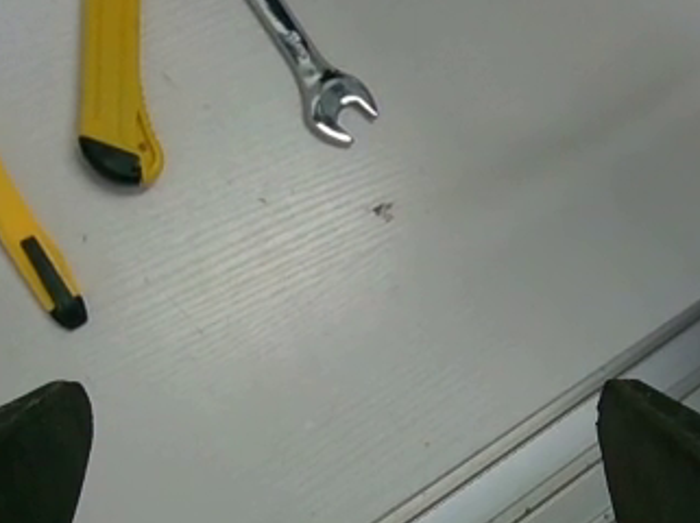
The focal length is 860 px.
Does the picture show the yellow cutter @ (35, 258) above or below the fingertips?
above
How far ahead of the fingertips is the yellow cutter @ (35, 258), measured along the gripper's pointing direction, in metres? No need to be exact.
0.14 metres
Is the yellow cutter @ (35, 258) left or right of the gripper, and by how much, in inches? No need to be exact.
left by 5 inches
